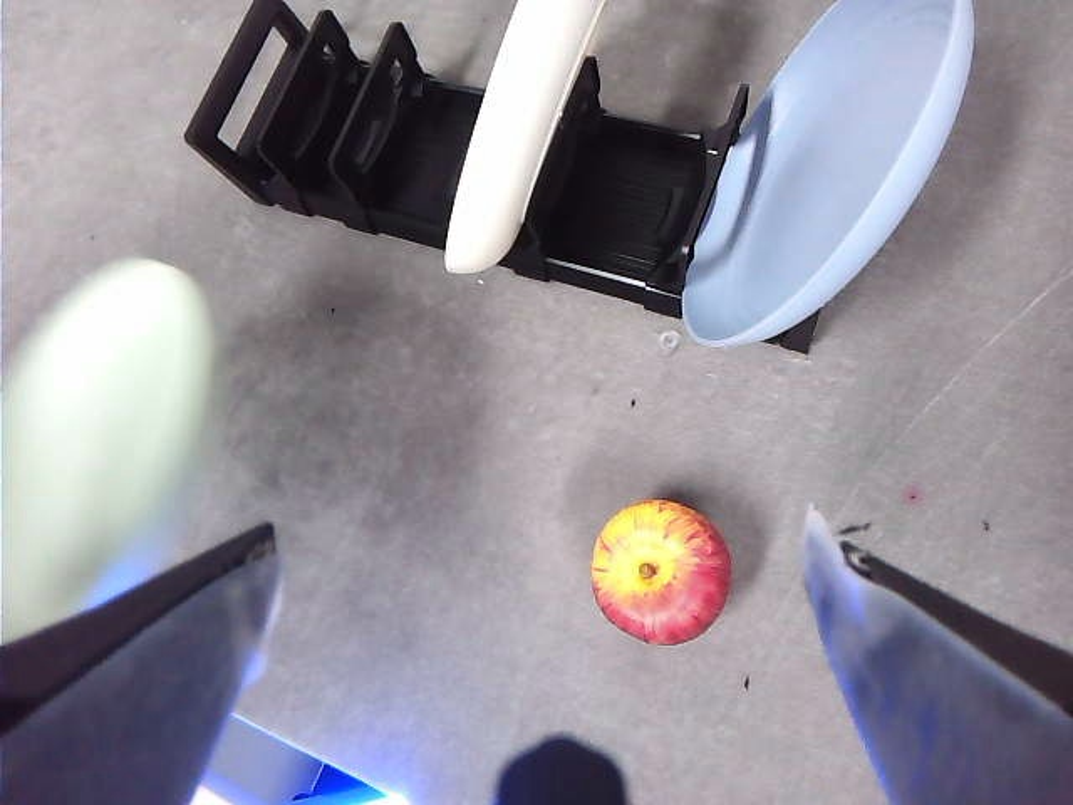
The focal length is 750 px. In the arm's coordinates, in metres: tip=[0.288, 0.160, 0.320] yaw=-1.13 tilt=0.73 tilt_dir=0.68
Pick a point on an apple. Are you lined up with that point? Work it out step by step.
Apple: at (663, 572)
Going straight down, the gripper lands at: (654, 627)
Offset right in the picture ~ 0.008 m
Offset up in the picture ~ 0.023 m
Picture right, in the arm's axes = (cos(yaw), sin(yaw)) = (cos(-1.13), sin(-1.13)) = (0.427, -0.904)
Picture up, in the arm's axes = (-sin(yaw), cos(yaw)) = (0.904, 0.427)
Move = offset right * picture right + offset up * picture up = 0.008 * (0.427, -0.904) + 0.023 * (0.904, 0.427) = (0.024, 0.003) m
New position = tip + move = (0.288, 0.160) + (0.024, 0.003) = (0.312, 0.163) m
Distance to move = sqrt(0.024**2 + 0.003**2) = 0.024 m
Lined up (within 0.02 m)? 0.024 >= 0.02, so no
